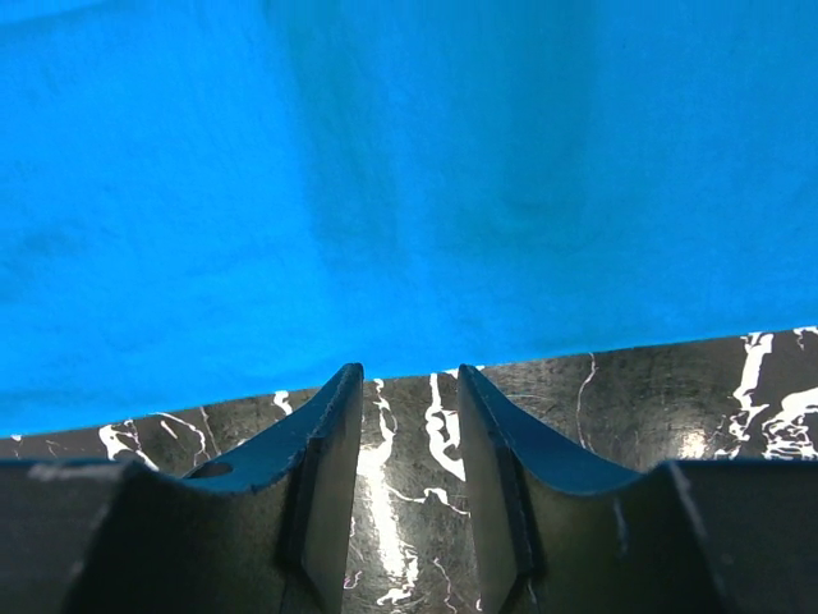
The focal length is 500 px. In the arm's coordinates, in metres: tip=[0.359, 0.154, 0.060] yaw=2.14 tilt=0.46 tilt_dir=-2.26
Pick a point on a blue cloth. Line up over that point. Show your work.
Blue cloth: at (260, 195)
Spot straight below the gripper: (428, 311)
Gap right in the picture ~ -0.060 m
Gap up in the picture ~ 0.044 m
Picture right, in the arm's axes = (cos(yaw), sin(yaw)) = (cos(2.14), sin(2.14)) = (-0.539, 0.842)
Picture up, in the arm's axes = (-sin(yaw), cos(yaw)) = (-0.842, -0.539)
Move = gap right * picture right + gap up * picture up = -0.060 * (-0.539, 0.842) + 0.044 * (-0.842, -0.539) = (-0.005, -0.074) m
Target = tip + move = (0.359, 0.154) + (-0.005, -0.074) = (0.354, 0.080) m
Distance to move = sqrt((-0.005)**2 + (-0.074)**2) = 0.074 m
Already lined up (within 0.02 m)? 0.074 >= 0.02, so no
